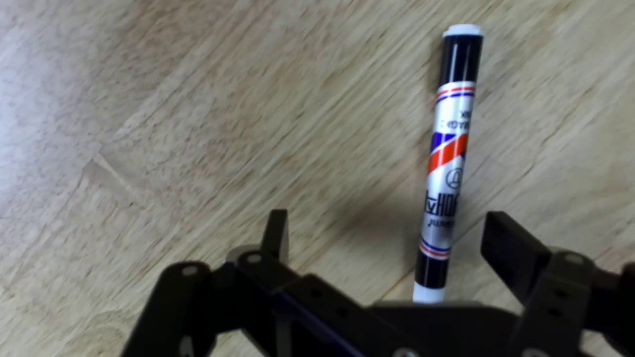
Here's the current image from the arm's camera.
<question>Tell me which of the surface at column 81, row 108 and the surface at column 411, row 282 is more distant from the lens.</question>
<answer>The surface at column 411, row 282.</answer>
<question>how far away is the surface at column 288, row 118 from the camera in this shot
Use m.</question>
<answer>0.166 meters.</answer>
<question>Estimate depth: the surface at column 201, row 55. Use m.</question>
<answer>0.158 meters.</answer>
